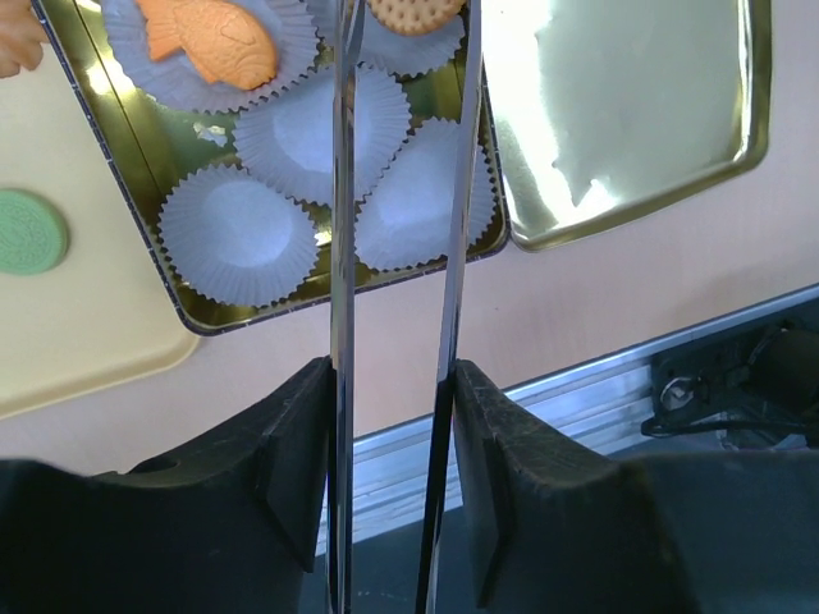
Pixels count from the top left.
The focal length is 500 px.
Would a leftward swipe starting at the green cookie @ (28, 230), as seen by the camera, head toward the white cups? no
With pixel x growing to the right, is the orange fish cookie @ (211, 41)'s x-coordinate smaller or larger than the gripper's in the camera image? smaller
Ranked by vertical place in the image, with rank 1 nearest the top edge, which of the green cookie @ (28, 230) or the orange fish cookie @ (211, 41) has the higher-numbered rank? the green cookie
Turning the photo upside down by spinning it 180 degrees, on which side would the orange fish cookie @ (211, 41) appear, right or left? right
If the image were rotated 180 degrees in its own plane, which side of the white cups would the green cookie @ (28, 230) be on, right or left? right
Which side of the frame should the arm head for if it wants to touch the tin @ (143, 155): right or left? left
